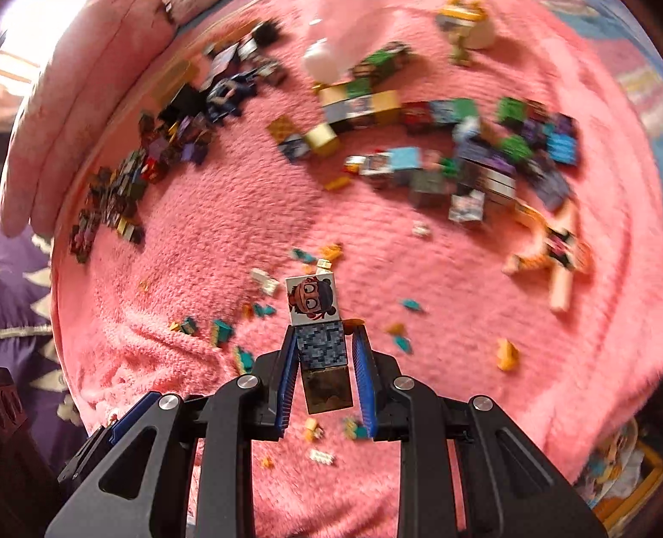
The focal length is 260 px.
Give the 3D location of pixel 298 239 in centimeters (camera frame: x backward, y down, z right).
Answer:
(-20.4, -2.3, -2.6)

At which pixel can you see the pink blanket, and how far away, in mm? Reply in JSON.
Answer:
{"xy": [481, 364], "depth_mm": 146}

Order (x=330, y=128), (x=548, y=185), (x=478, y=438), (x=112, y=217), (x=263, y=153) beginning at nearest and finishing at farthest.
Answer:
(x=478, y=438), (x=548, y=185), (x=330, y=128), (x=263, y=153), (x=112, y=217)

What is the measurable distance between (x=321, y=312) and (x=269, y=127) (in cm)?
16.1

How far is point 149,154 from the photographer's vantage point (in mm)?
252

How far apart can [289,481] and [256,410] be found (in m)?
0.163

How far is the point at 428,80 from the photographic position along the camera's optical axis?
17.7cm

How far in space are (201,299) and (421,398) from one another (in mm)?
214

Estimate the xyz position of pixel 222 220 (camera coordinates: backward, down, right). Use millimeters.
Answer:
(-223, -45, -98)

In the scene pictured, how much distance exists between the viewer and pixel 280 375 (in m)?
0.082

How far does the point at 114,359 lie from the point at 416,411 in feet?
1.435

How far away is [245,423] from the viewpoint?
0.062 metres

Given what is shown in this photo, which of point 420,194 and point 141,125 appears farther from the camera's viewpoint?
point 141,125

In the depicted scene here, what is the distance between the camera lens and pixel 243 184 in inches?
8.69

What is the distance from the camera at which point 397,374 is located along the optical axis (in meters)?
0.085

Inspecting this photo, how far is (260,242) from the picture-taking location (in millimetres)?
212

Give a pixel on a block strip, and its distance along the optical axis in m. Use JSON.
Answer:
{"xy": [318, 336], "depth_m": 0.106}

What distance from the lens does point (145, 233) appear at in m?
0.279

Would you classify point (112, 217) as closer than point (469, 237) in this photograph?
No
